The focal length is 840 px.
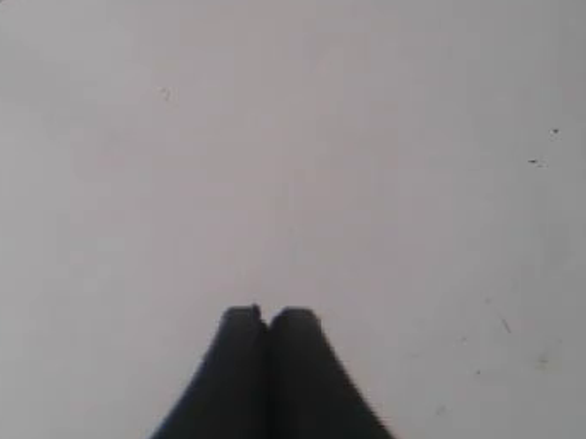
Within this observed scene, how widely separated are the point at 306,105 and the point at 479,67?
0.299ft

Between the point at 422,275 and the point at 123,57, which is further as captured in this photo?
the point at 123,57

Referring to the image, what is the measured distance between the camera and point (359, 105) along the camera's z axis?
15.45 inches

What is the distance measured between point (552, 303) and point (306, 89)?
19.2 cm

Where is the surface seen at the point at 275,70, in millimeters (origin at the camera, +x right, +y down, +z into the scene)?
(-9, -81, 452)

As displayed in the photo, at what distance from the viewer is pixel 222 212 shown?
1.308 feet

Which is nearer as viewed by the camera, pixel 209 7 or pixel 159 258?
pixel 159 258

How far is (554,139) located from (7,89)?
0.467 m

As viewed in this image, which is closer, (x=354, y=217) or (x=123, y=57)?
(x=354, y=217)

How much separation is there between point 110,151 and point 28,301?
0.104 metres

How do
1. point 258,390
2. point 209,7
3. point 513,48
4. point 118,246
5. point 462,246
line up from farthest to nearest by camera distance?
point 209,7 → point 118,246 → point 513,48 → point 462,246 → point 258,390

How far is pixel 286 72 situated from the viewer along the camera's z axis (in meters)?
0.446

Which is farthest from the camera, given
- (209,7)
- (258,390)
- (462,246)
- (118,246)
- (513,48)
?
(209,7)

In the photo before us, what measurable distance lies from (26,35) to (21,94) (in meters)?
0.104

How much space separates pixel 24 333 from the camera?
0.426 meters

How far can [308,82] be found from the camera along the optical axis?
428 millimetres

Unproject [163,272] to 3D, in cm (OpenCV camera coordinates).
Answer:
(-6.1, 2.5, 39.5)

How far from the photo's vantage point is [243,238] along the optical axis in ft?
1.241

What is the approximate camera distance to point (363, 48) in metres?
0.420

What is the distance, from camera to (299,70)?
440mm

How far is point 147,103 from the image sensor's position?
0.511 meters

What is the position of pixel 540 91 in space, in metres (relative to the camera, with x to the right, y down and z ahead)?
(0.098, -0.051, 0.334)

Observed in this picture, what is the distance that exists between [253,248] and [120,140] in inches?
6.50
